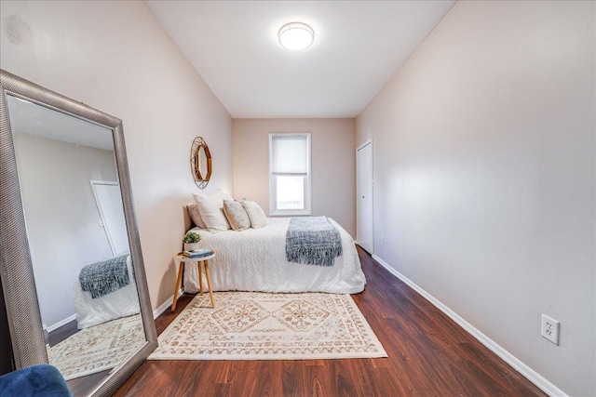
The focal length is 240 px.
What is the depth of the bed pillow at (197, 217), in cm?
274.2
